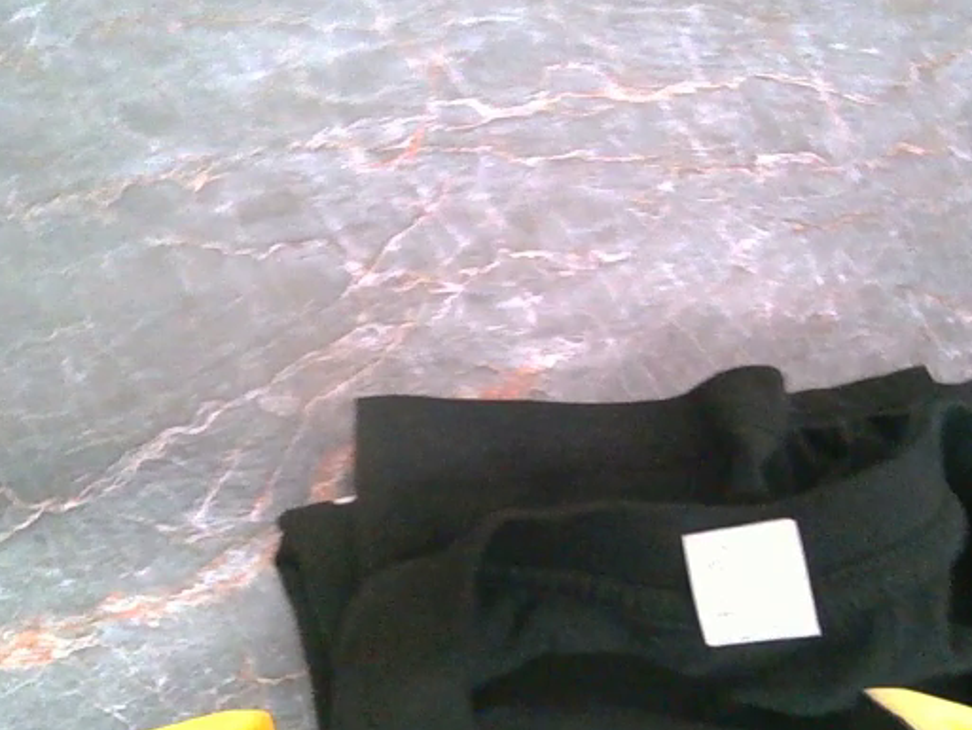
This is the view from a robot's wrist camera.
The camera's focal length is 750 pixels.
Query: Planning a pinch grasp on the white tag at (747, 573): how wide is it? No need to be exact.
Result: 0.03 m
